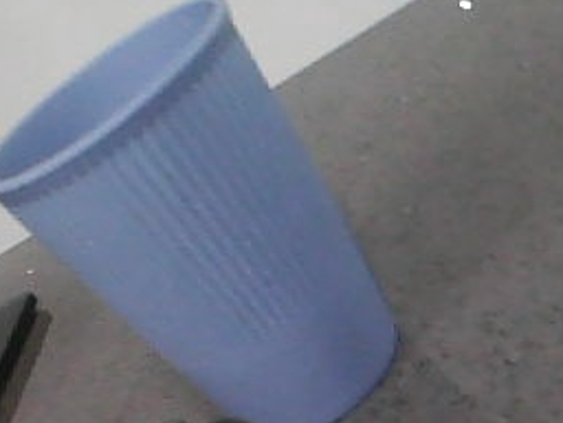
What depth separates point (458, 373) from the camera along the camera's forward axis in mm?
285

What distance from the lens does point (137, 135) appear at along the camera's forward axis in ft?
0.82

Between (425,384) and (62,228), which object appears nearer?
(62,228)

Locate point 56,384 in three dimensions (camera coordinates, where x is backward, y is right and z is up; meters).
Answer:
(-0.434, -0.092, -0.070)

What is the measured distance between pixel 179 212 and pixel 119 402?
0.15 meters

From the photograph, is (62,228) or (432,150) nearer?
(62,228)

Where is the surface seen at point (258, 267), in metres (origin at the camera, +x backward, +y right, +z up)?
(-0.273, -0.006, -0.014)

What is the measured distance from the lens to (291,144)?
0.28 metres

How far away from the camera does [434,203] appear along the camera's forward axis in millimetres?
370

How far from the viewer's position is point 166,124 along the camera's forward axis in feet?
0.83

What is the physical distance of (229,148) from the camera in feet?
0.86

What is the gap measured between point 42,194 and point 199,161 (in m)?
0.04

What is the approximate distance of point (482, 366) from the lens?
0.922 feet

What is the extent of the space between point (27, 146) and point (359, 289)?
105 millimetres

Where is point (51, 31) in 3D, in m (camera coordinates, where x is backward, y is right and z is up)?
(-0.573, -0.124, 0.097)

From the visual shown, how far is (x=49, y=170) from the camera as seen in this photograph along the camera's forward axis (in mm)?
251

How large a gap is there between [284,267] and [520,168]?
4.44 inches

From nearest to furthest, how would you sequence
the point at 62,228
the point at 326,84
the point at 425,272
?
1. the point at 62,228
2. the point at 425,272
3. the point at 326,84

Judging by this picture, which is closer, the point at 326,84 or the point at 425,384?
the point at 425,384

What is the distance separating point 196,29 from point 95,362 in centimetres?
17.6

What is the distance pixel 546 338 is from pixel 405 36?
0.866 ft

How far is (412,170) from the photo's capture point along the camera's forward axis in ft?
1.32

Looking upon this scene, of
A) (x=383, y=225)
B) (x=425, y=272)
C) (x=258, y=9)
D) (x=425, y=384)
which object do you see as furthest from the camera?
(x=258, y=9)
